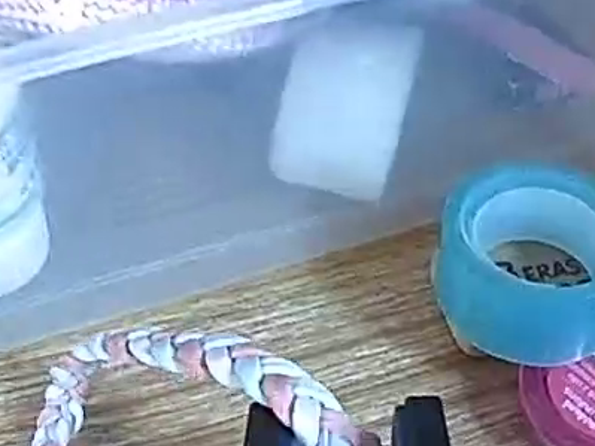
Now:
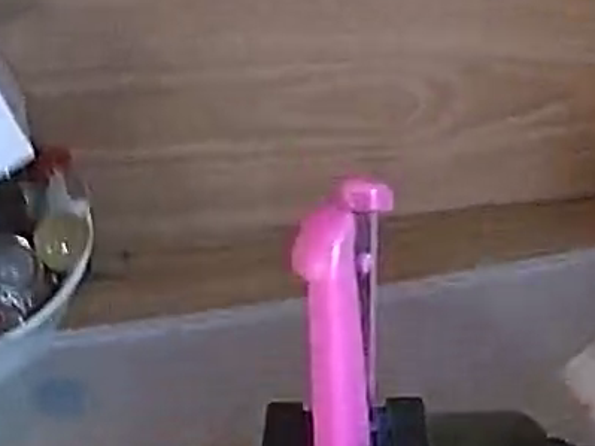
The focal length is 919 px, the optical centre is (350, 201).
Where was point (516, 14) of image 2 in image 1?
out of view
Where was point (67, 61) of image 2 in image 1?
out of view
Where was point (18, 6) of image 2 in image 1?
out of view
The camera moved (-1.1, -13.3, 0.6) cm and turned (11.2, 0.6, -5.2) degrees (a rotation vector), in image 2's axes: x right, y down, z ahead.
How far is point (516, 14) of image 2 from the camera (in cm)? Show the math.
Match in image 1: out of view, so can't triangulate
Estimated depth ≈ 37.4 cm
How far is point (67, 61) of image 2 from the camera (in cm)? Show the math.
Match in image 1: out of view, so can't triangulate
Estimated depth ≈ 32.0 cm
